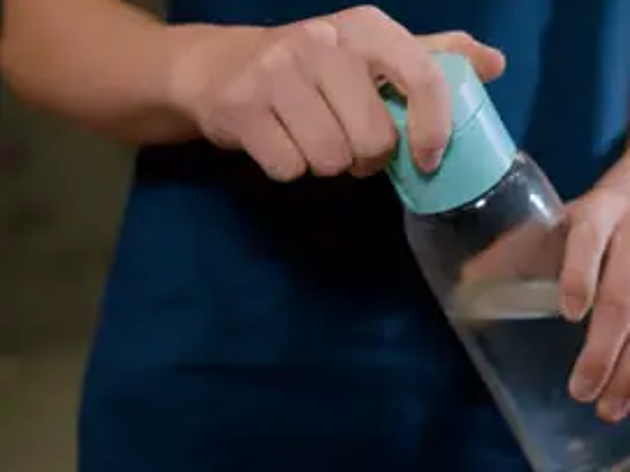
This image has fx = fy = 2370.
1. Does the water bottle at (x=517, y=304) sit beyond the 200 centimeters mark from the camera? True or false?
False
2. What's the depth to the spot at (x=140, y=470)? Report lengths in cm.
Roughly 111.2 centimeters
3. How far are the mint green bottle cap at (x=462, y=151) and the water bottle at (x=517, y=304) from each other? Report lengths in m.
Roughly 0.131 meters
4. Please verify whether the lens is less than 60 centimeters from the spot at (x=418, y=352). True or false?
False
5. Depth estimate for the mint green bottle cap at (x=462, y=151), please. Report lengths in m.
Roughly 0.986 meters
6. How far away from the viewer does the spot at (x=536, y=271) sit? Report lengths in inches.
Roughly 42.4 inches
